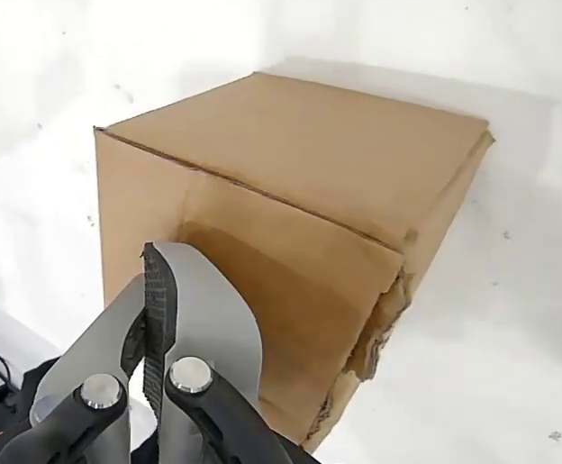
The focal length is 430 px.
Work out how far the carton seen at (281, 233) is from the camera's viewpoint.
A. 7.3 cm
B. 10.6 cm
B.
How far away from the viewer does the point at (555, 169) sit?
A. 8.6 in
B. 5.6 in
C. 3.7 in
B.
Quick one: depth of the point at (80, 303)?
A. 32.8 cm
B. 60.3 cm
A.
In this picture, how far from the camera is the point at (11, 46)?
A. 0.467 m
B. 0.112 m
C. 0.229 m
C.
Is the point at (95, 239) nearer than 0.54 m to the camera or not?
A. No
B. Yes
B.
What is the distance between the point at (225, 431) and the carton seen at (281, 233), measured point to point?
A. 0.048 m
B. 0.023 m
A.
